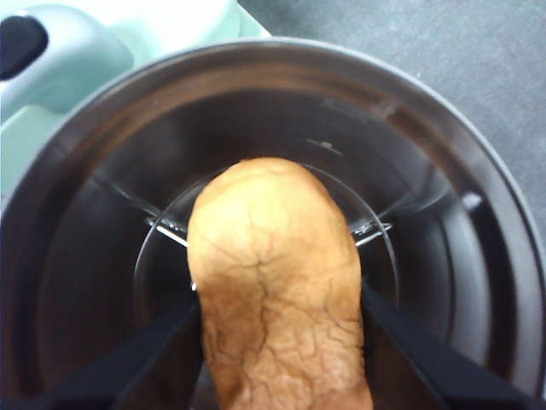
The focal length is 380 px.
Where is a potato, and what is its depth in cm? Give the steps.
Pixel: (277, 283)
Edges: (198, 294), (360, 279)
Size in the image = sqrt((360 - 198)**2 + (294 - 279)**2) = 163 px
Real size ~ 4.7 cm
Distance from the camera = focal length * real size / size in the image = 380 * 4.7 / 163 = 11.0 cm
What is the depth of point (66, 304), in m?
0.12
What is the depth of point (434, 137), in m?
0.11
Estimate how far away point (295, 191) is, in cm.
10.9
